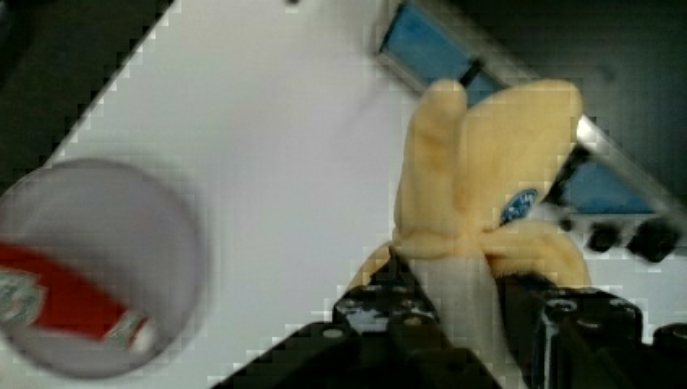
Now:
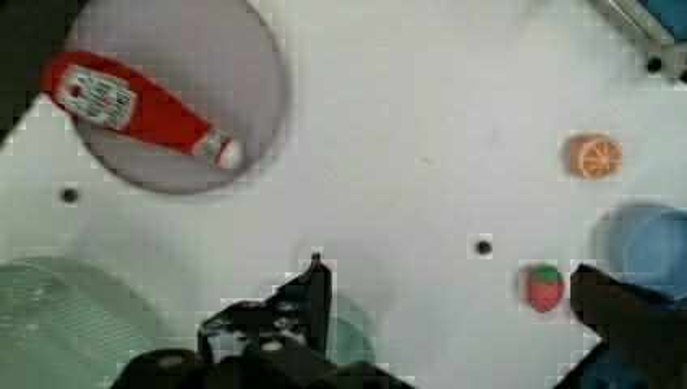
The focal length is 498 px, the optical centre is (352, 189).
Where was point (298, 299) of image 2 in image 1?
on the gripper
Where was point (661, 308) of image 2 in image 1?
on the gripper
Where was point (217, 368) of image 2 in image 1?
on the gripper
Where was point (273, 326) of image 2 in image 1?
on the gripper
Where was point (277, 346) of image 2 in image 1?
on the gripper
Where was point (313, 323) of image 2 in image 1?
on the gripper
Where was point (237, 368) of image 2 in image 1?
on the gripper
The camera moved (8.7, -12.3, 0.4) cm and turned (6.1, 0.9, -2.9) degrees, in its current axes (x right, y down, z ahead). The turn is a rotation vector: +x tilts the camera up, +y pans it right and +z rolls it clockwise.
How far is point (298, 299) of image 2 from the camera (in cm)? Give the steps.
In image 1: it moves with the camera, so can't triangulate
Estimated depth ≈ 12.7 cm
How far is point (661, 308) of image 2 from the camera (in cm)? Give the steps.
In image 1: it moves with the camera, so can't triangulate
Estimated depth ≈ 12.5 cm
